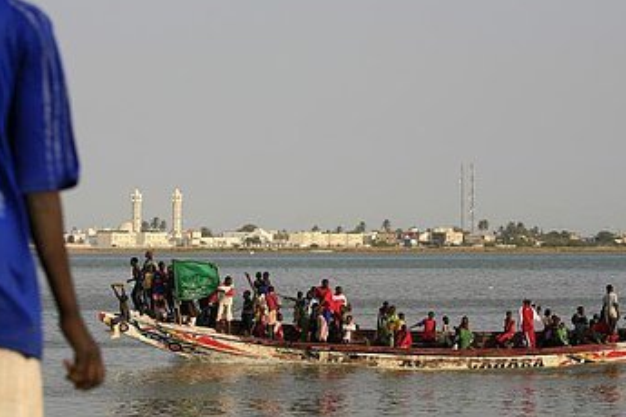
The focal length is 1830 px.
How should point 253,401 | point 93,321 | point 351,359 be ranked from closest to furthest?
point 253,401, point 351,359, point 93,321

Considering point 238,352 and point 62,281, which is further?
point 238,352

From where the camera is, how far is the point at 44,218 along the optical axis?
4.14m

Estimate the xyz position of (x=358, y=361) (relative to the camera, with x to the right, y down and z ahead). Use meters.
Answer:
(0.96, 3.25, 38.86)

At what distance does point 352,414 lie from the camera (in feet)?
98.6

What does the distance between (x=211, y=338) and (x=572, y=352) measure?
785 cm

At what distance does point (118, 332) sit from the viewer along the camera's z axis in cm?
4049

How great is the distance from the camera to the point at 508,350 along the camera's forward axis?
38993 millimetres

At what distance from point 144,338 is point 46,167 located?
36659 mm

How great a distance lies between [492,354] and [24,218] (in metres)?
35.2

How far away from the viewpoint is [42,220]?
13.6 feet

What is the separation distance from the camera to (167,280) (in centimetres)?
4126

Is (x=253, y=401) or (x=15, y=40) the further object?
(x=253, y=401)

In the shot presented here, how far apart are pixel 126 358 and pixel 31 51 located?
45144mm

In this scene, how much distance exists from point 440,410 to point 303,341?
941cm

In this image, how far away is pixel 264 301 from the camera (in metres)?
40.8

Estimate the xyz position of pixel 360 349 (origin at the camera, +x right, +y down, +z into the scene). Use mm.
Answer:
(1000, 2984, 38860)

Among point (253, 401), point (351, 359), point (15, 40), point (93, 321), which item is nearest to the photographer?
point (15, 40)

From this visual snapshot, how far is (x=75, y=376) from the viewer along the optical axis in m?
4.26

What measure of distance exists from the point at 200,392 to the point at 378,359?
496cm

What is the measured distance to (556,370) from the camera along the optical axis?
3936 centimetres

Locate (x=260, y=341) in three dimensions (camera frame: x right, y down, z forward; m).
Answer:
(-1.15, 2.91, 39.84)

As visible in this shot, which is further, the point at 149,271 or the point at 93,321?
the point at 93,321
